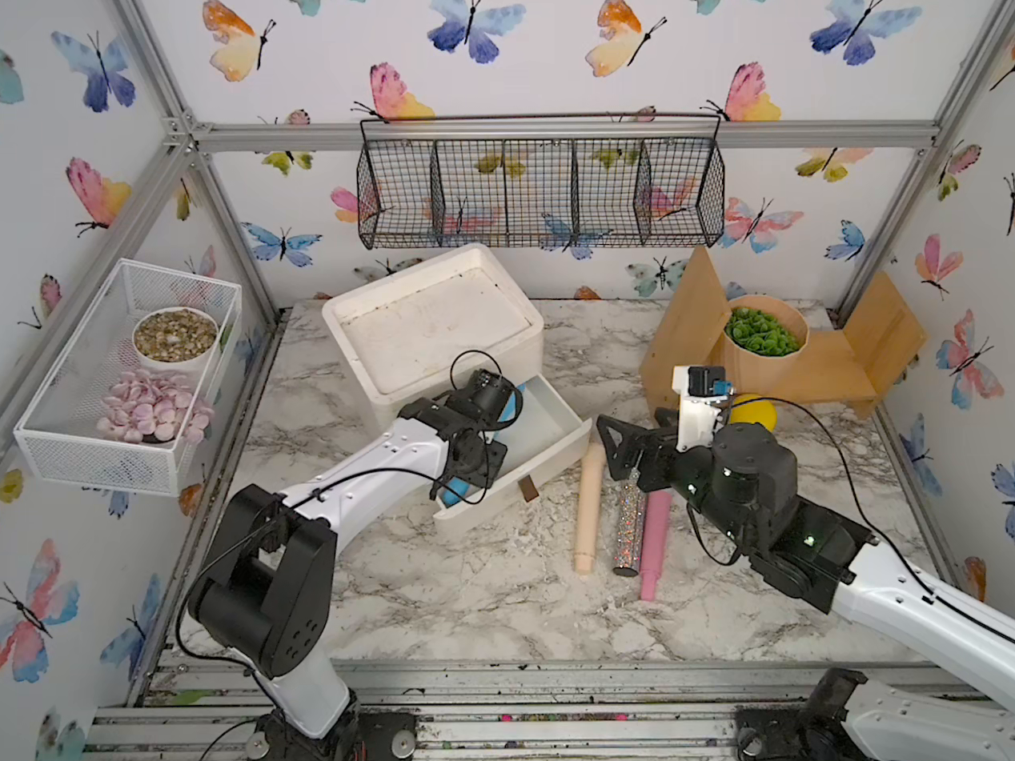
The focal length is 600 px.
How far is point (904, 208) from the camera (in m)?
1.042
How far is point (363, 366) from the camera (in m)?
0.814
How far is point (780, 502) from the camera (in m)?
0.541
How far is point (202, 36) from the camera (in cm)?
85.1
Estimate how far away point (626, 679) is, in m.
0.824
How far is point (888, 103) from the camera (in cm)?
94.0
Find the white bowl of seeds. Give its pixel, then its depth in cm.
(167, 337), 73.5 cm
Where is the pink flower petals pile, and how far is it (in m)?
(144, 406), 0.637 m
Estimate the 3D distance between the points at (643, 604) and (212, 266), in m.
0.914
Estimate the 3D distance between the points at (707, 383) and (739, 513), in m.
0.130
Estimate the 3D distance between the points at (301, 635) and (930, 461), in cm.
101.6
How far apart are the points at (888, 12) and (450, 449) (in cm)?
85.0
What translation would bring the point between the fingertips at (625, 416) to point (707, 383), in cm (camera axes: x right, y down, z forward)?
6.4, -4.2, -12.0
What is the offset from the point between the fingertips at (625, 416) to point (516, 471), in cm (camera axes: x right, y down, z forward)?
-13.4, 8.4, 10.4
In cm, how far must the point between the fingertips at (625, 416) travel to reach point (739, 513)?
19.5
